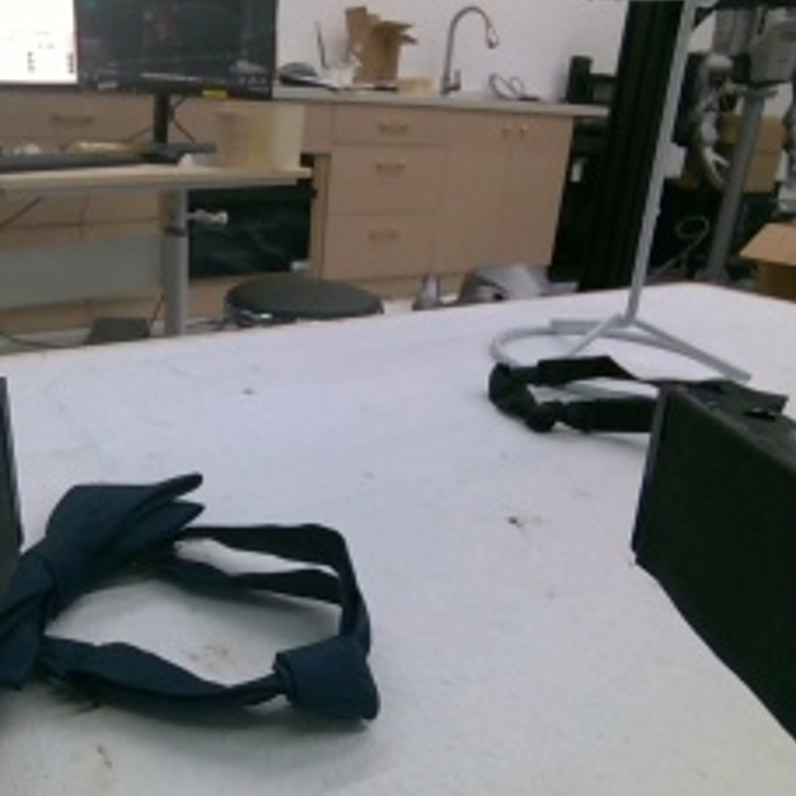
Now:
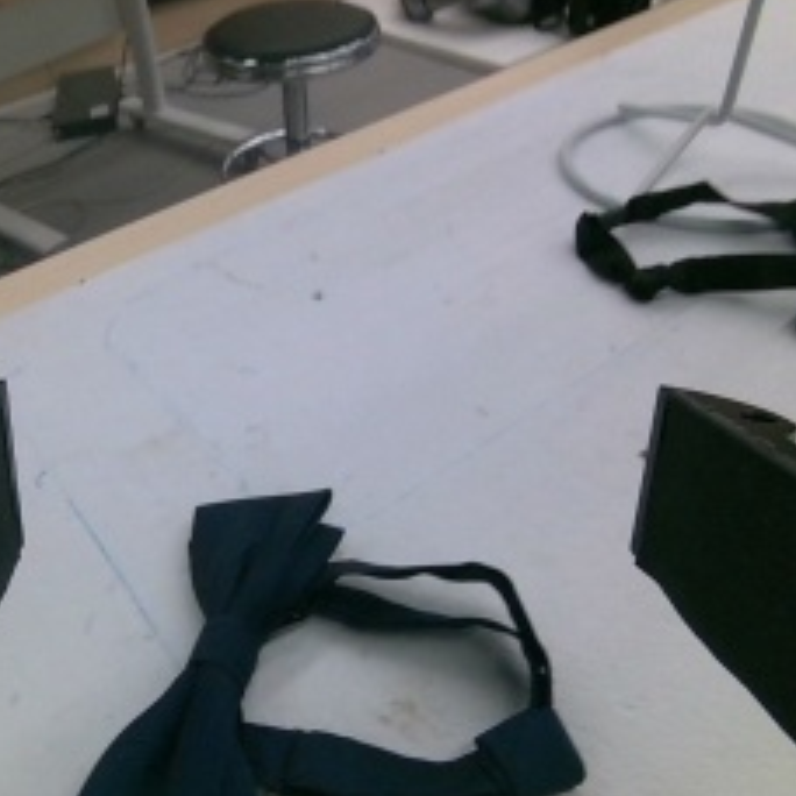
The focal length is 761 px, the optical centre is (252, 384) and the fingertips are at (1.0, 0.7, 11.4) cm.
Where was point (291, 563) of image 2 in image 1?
[139, 518]
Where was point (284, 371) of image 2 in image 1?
[197, 428]
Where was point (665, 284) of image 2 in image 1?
[560, 418]
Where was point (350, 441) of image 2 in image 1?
[239, 476]
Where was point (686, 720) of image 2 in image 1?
[499, 698]
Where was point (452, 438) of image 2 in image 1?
[334, 486]
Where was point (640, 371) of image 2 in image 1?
[525, 471]
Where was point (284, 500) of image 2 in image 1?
[154, 484]
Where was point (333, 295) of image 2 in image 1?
[262, 392]
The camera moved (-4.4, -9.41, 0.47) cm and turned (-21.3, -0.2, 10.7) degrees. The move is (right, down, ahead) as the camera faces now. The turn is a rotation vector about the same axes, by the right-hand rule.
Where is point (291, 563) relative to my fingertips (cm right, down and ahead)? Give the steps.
In image 1: (139, 518)
Lens distortion: small
With the camera's turn undone = (139, 518) rotated by (21.3, 0.2, -10.7) degrees = (142, 252)
Parallax in y = 252 - 563 = -311 px
Pixels from centre = 252 - 384 = -132 px
Depth = (focal length × move down - pixels from centre × move ahead) / parallax = (761 × (-9.41) - (-132) × 0.47) / (-311) = (-7161.01 - (-62.04)) / (-311) = -7098.97 / (-311) = 22.8 cm
Right of the camera = (x - centre x) × depth / focal length = (291 - 252) × 22.8 / 761 = 1.2 cm
Down from the camera = (y - centre y) × depth / focal length = (563 - 384) × 22.8 / 761 = 5.4 cm
From the fingertips = (right, down, depth) - fingertips = (1.2, 5.4, 22.8) - (1.0, 0.7, 11.4) = (0.2, 4.7, 11.4) cm
Between the fingers? no
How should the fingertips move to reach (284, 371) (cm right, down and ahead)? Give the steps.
In image 1: (197, 428)
Lens distortion: small
With the camera's turn undone = (197, 428) rotated by (21.3, 0.2, -10.7) degrees = (179, 149)
Parallax in y = 149 - 371 = -222 px
Pixels from centre = 149 - 384 = -235 px
Depth = (focal length × move down - pixels from centre × move ahead) / parallax = (761 × (-9.41) - (-235) × 0.47) / (-222) = (-7161.01 - (-110.45)) / (-222) = -7050.56 / (-222) = 31.8 cm
Right of the camera = (x - centre x) × depth / focal length = (284 - 252) × 31.8 / 761 = 1.3 cm
Down from the camera = (y - centre y) × depth / focal length = (371 - 384) × 31.8 / 761 = -0.5 cm
From the fingertips = (right, down, depth) - fingertips = (1.3, -0.5, 31.8) - (1.0, 0.7, 11.4) = (0.3, -1.2, 20.4) cm
Between the fingers? no
